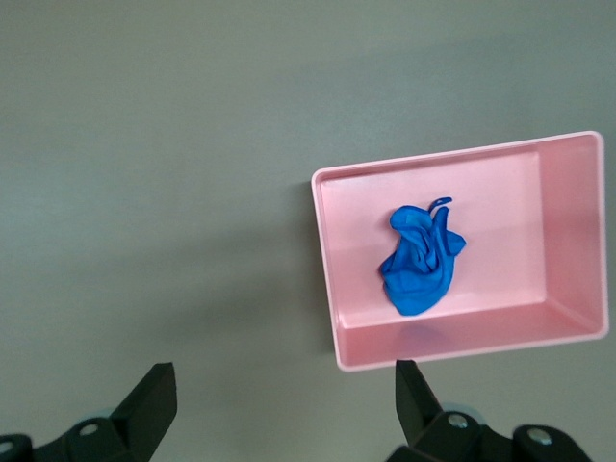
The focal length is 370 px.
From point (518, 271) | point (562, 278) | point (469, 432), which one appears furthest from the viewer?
point (518, 271)

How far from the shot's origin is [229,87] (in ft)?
1.60

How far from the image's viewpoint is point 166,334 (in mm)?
541

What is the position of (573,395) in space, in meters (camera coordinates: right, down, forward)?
(0.391, 0.242, 0.548)

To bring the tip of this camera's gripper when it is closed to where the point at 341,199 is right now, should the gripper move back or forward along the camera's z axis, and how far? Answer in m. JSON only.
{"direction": "forward", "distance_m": 0.345}

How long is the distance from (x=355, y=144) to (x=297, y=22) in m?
0.17

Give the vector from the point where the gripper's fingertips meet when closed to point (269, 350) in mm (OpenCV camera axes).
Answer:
(-48, 113, 380)

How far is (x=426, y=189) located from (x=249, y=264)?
26.5 cm

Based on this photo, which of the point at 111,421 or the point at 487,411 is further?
the point at 487,411

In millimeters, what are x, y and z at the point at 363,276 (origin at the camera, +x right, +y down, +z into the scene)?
(74, 62, 525)

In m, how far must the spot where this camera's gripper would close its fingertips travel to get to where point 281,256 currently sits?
0.36

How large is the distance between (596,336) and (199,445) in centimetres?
56.1

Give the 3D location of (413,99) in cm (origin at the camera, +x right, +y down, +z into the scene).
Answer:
(13.5, -17.5, 48.8)

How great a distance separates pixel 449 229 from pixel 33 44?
23.85 inches

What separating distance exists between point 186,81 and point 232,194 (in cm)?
16.0

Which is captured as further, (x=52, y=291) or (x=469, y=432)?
(x=52, y=291)

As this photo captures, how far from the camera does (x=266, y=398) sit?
555 millimetres

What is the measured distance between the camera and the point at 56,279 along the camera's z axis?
53.1 cm

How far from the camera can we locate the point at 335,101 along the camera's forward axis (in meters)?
0.49

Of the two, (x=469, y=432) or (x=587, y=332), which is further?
(x=587, y=332)

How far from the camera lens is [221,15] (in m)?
0.47

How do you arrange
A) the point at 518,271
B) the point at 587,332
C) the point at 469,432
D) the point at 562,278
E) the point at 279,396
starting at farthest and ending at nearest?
the point at 279,396 → the point at 518,271 → the point at 562,278 → the point at 587,332 → the point at 469,432

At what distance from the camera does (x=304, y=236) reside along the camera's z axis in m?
0.52

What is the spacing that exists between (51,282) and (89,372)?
0.474ft

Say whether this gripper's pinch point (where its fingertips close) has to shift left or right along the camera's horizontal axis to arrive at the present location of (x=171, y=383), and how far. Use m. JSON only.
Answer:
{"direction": "left", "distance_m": 0.043}

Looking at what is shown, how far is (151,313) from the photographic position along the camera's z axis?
53.7 centimetres

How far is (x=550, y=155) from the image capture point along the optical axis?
475 millimetres
